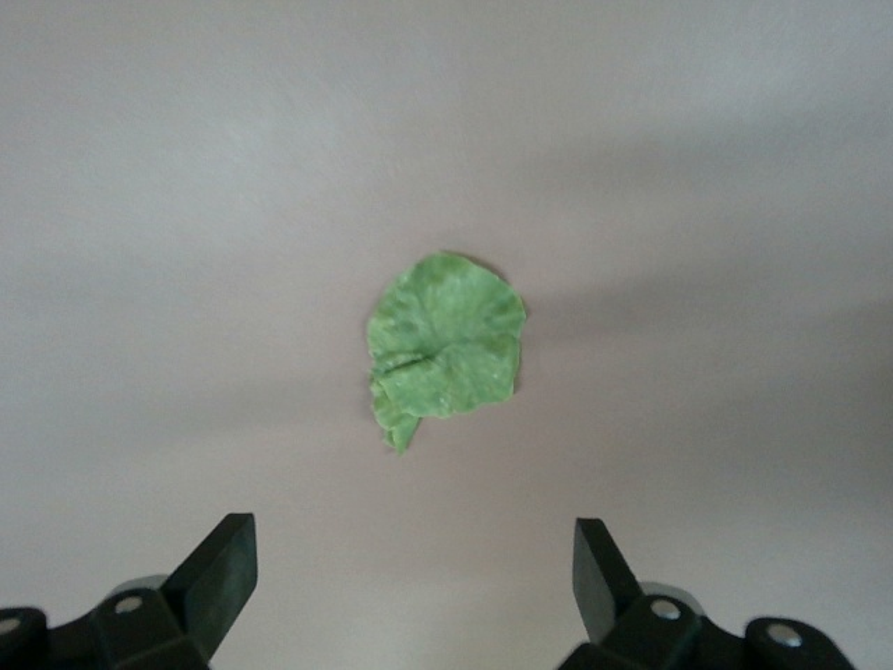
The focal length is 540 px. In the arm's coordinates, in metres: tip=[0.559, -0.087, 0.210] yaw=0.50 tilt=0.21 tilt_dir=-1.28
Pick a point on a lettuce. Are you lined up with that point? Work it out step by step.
Lettuce: at (447, 348)
Spot straight below the gripper: (448, 344)
Gap right in the picture ≈ -0.001 m
Gap up in the picture ≈ -0.003 m
Picture right, in the arm's axes = (cos(yaw), sin(yaw)) = (cos(0.50), sin(0.50)) = (0.878, 0.479)
Picture up, in the arm's axes = (-sin(yaw), cos(yaw)) = (-0.479, 0.878)
Move = gap right × picture right + gap up × picture up = -0.001 × (0.878, 0.479) + (-0.003) × (-0.479, 0.878) = (0.001, -0.003) m
Goal = tip + move = (0.559, -0.087) + (0.001, -0.003) = (0.560, -0.090) m
Length of the move = √(0.001² + (-0.003)²) = 0.003 m
Lined up (within 0.02 m)? 0.003 < 0.02, so yes
